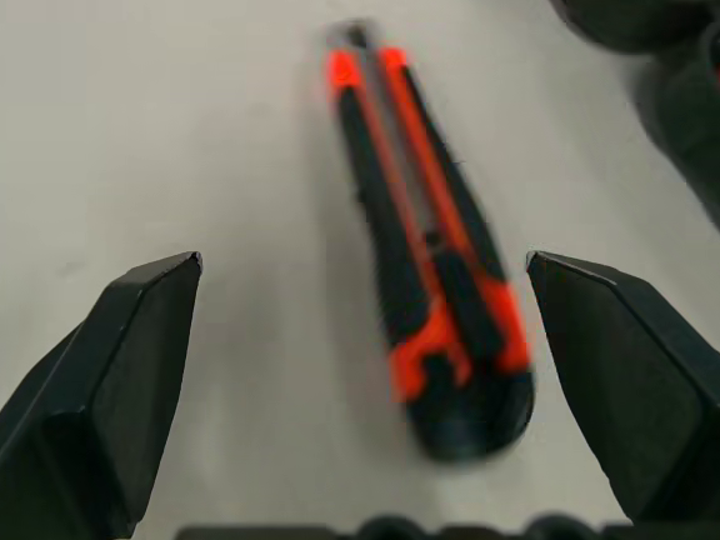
Teleop here, how wide is the screwdriver so I can set the jaws (centimetres)?
Approx. 3.3 cm

What's the distance to the screwdriver from the camera position (centimetres)?
Approx. 12.9 cm

